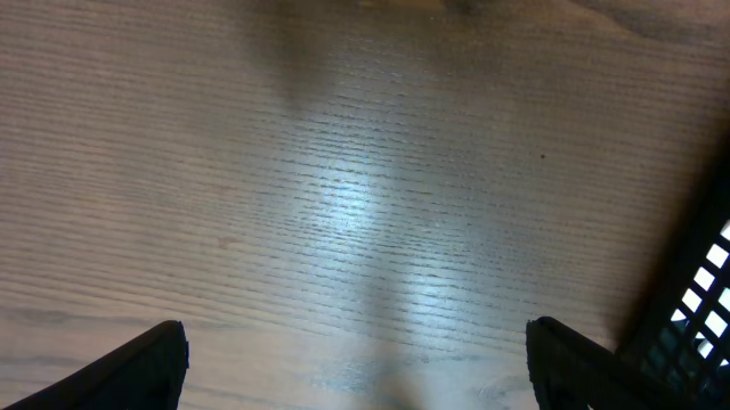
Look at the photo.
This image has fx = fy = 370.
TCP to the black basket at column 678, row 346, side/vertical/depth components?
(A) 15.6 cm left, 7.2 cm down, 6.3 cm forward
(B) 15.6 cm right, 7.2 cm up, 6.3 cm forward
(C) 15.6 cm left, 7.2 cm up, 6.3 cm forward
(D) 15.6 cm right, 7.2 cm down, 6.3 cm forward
D

